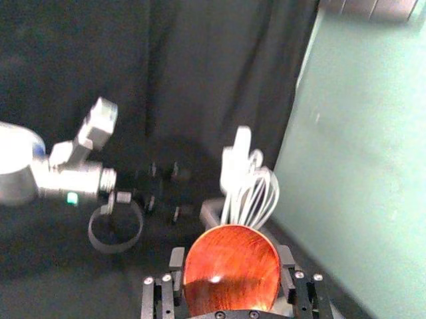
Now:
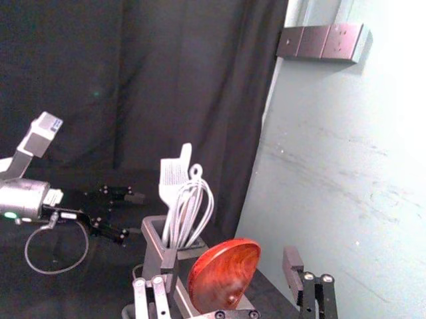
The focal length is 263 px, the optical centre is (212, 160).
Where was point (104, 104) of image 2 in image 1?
[135, 71]
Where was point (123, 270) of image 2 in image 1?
[173, 243]
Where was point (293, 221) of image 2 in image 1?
[326, 188]
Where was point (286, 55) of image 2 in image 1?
[328, 10]
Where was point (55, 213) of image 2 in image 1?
[112, 194]
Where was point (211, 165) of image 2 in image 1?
hidden
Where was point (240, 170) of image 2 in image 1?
[271, 136]
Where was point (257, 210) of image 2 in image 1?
[287, 175]
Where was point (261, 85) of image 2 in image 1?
[298, 45]
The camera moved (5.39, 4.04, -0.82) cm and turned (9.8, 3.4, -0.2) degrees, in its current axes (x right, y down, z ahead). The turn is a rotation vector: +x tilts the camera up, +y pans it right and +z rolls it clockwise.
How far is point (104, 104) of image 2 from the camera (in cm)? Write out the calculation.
In image 1: (135, 71)
Lens distortion: small
With the camera's turn undone = (135, 71) rotated by (-9.8, -3.4, 0.2) degrees = (122, 117)
Disparity in x = 122 − 104 = 18 px
Pixels from centre = 122 − 212 = -90 px
Depth = (focal length × move right − pixels from centre × move ahead) ÷ disparity = (263 × 5.39 − (-90) × (-0.82)) ÷ 18 = (1417.57 − 73.8) ÷ 18 = 1343.77 ÷ 18 = 74.7 cm
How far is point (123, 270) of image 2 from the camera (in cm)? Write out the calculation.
In image 1: (173, 243)
Lens distortion: small
With the camera's turn undone = (173, 243) rotated by (-9.8, -3.4, 0.2) degrees = (153, 297)
Disparity in x = 153 − 123 = 30 px
Pixels from centre = 153 − 212 = -59 px
Depth = (focal length × move right − pixels from centre × move ahead) ÷ disparity = (263 × 5.39 − (-59) × (-0.82)) ÷ 30 = (1417.57 − 48.38) ÷ 30 = 1369.19 ÷ 30 = 45.6 cm
